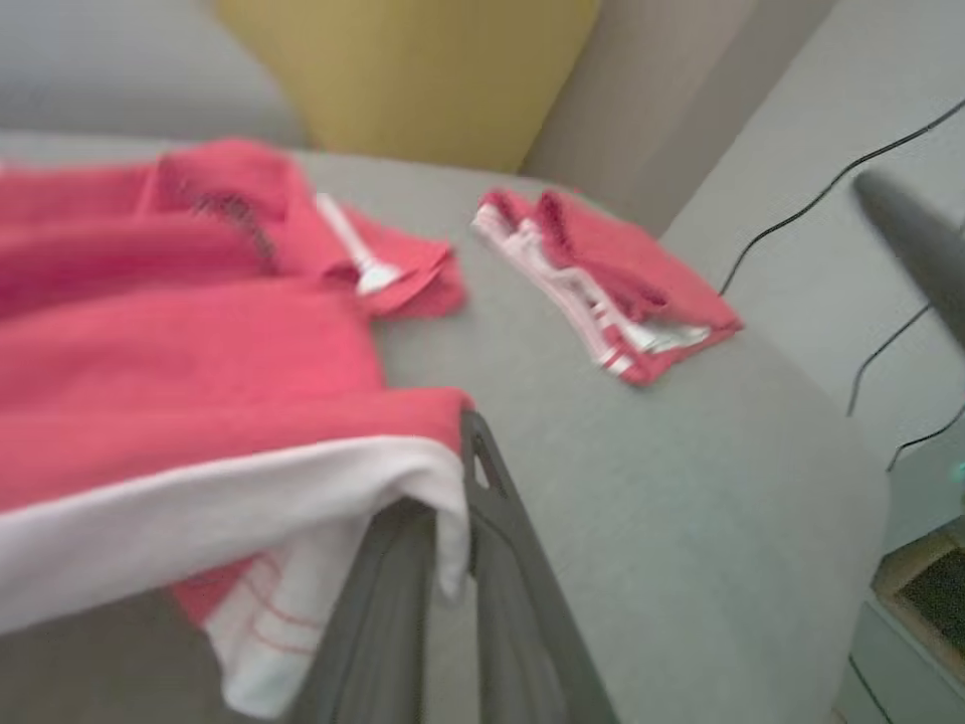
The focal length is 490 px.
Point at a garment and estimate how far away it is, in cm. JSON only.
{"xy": [643, 310], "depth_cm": 31.0}
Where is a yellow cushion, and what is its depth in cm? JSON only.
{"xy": [420, 78], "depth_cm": 52.6}
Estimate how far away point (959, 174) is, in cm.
60.1
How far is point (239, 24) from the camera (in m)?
0.645
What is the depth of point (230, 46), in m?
0.551
